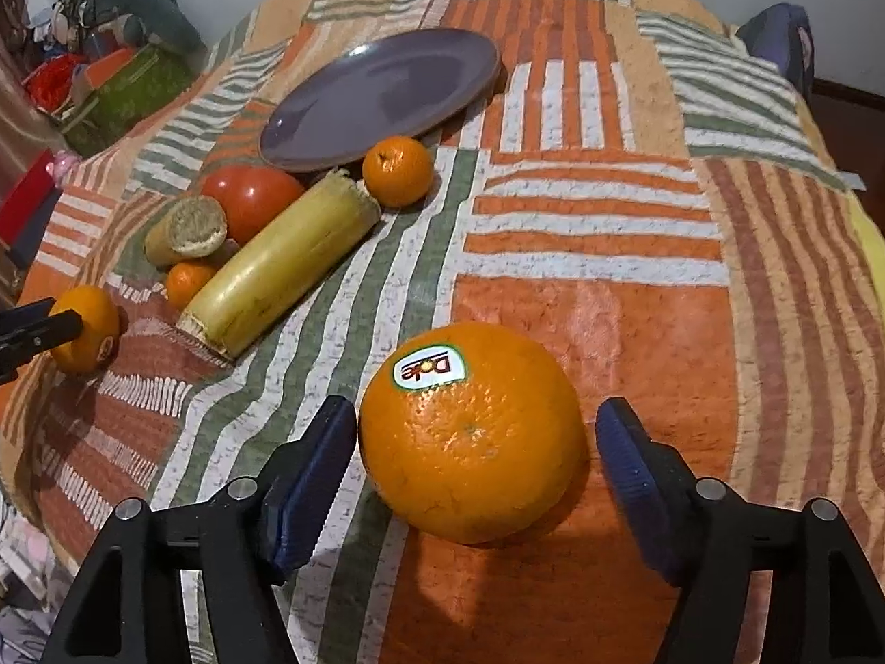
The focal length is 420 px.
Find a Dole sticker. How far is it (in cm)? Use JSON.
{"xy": [438, 364], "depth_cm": 10.7}
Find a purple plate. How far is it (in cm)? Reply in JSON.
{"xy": [404, 83], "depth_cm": 30.0}
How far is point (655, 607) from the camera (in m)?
0.099
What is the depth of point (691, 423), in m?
0.130
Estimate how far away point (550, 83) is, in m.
0.257
